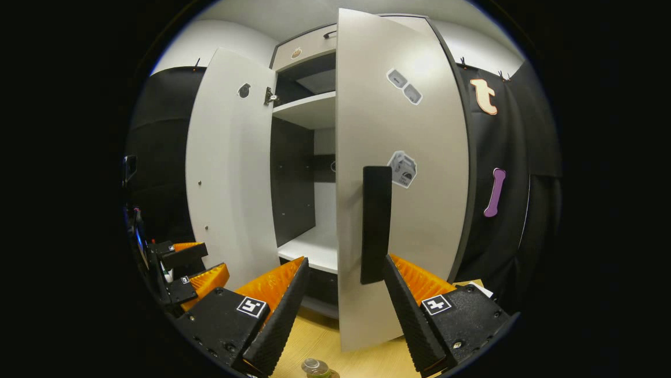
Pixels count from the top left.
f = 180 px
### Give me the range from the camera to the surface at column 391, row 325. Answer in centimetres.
31.6

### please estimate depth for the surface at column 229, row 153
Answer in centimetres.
35.0

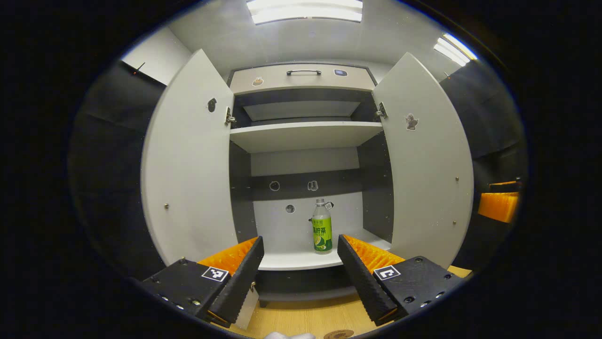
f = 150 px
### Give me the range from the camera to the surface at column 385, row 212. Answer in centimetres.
44.9

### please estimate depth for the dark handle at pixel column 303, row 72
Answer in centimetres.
40.1

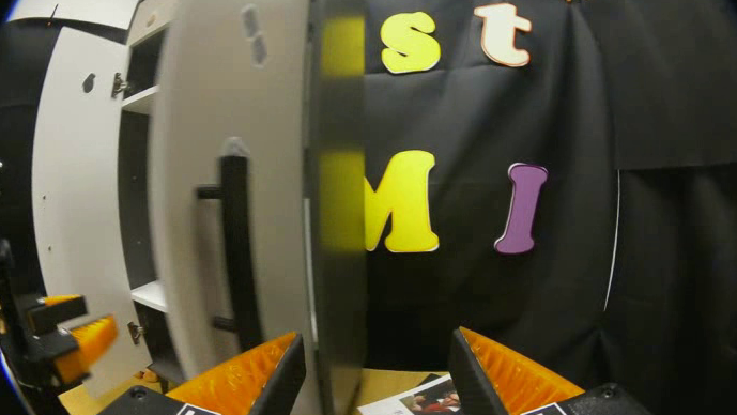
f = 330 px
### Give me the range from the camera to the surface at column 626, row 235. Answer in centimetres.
75.6

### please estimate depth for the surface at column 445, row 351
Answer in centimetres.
94.0

